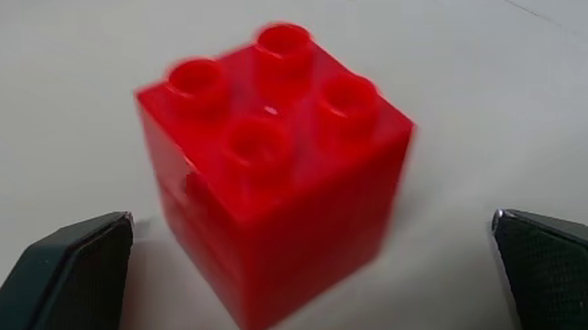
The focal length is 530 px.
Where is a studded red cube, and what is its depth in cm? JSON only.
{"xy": [272, 186], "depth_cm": 7.1}
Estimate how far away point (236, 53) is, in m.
0.090
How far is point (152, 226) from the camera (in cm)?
10.1
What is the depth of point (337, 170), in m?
0.074
